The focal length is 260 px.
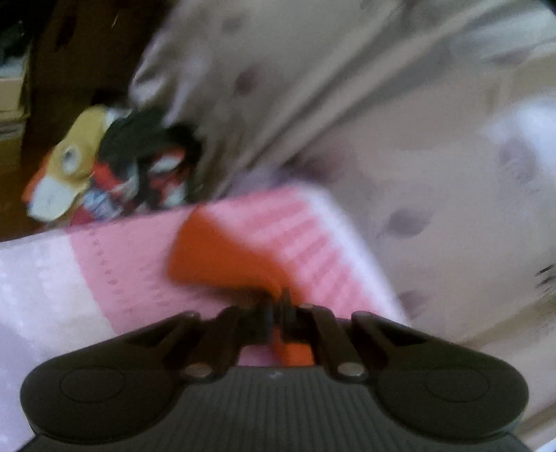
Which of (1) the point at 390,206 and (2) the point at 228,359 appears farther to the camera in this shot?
(1) the point at 390,206

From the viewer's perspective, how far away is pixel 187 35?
41.7 cm

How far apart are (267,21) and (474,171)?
0.46m

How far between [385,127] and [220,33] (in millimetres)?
402

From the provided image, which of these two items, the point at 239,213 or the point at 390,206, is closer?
the point at 239,213

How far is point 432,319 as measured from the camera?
1.238 ft

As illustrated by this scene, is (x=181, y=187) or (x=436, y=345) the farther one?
(x=181, y=187)

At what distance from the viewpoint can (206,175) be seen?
535 millimetres

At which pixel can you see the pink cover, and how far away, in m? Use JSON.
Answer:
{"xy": [122, 271], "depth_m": 0.106}

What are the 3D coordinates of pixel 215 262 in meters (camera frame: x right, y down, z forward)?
(-0.036, 0.019, 0.146)

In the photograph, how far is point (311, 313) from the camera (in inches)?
3.74

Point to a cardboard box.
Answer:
(10, 97)

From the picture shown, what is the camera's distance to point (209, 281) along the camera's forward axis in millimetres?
138

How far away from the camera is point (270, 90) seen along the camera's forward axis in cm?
38.9

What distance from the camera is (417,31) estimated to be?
0.24 m

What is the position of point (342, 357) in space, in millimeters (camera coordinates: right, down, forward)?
(18, 35, 63)

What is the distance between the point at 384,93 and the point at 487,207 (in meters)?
0.24

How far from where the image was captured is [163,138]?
0.49 meters

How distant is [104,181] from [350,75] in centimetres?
46.0
